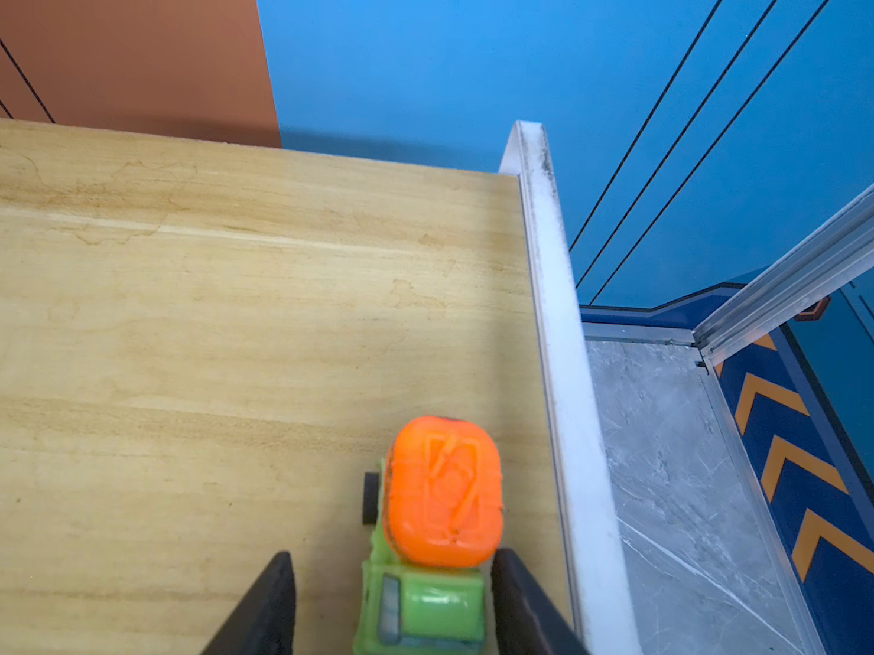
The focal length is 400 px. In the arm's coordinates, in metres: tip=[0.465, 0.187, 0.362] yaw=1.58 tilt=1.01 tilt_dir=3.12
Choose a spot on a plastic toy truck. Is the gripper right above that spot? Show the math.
Plastic toy truck: at (433, 495)
Spot straight below the gripper: (389, 569)
Offset right in the picture ≈ 0.008 m
Offset up in the picture ≈ 0.012 m
Picture right, in the arm's axes = (cos(yaw), sin(yaw)) = (cos(1.58), sin(1.58)) = (-0.009, 1.000)
Picture up, in the arm's axes = (-sin(yaw), cos(yaw)) = (-1.000, -0.009)
Move = offset right · picture right + offset up · picture up = 0.008 · (-0.009, 1.000) + 0.012 · (-1.000, -0.009) = (-0.012, 0.008) m
Target = tip + move = (0.465, 0.187) + (-0.012, 0.008) = (0.453, 0.195) m
Distance to move = √((-0.012)² + 0.008²) = 0.014 m
Lined up (within 0.02 m)? 0.014 < 0.02, so yes
